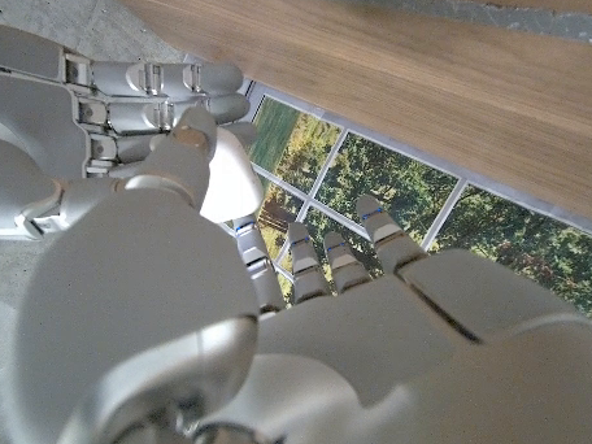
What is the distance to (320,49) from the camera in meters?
0.353

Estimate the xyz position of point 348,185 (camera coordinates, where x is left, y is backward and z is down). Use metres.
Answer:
(-0.088, -0.498, -0.057)

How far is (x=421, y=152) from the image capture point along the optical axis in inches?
18.08

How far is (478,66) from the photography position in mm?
247

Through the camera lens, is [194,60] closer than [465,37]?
No

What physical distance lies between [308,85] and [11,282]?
33.27 inches

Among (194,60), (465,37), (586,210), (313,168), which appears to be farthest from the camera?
(194,60)

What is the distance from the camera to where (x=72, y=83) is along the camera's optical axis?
168mm

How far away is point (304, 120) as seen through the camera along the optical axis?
1.806 ft

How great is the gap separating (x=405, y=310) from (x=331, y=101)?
45.7 cm

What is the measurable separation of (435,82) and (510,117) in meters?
0.073

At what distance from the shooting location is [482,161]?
0.385 m

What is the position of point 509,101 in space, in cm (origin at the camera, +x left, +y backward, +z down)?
(-18.2, -26.3, -9.5)

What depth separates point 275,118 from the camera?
57.6 centimetres

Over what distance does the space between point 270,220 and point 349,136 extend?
0.650 feet

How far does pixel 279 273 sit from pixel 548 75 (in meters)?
0.420

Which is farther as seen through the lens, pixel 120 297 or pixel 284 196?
pixel 284 196

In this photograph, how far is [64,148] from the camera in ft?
0.531

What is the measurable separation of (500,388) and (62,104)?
0.222 meters

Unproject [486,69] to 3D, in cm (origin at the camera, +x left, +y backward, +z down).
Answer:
(-15.1, -24.5, -11.2)

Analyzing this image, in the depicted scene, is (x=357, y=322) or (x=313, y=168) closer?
(x=357, y=322)

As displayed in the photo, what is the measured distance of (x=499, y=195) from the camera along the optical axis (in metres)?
0.412

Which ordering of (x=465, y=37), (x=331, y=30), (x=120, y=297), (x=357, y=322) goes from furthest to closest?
1. (x=331, y=30)
2. (x=465, y=37)
3. (x=357, y=322)
4. (x=120, y=297)
